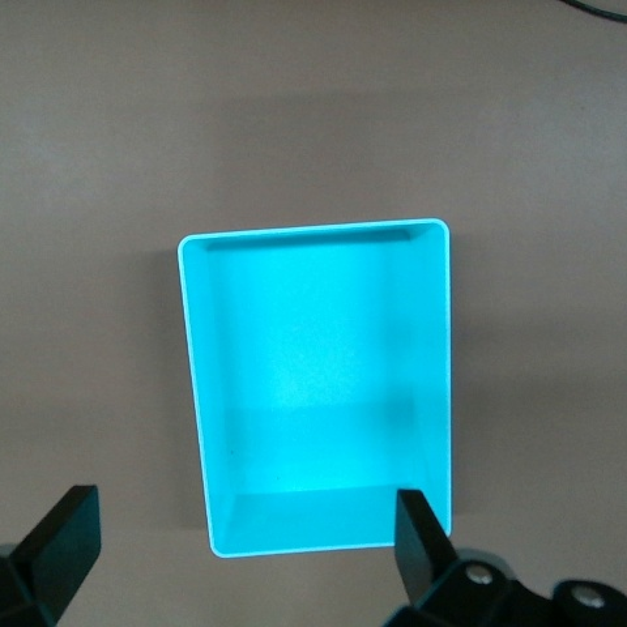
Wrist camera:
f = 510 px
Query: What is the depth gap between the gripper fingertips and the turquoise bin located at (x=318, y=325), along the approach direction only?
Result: Around 15.2 in
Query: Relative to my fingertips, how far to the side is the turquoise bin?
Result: Right by 1.9 in
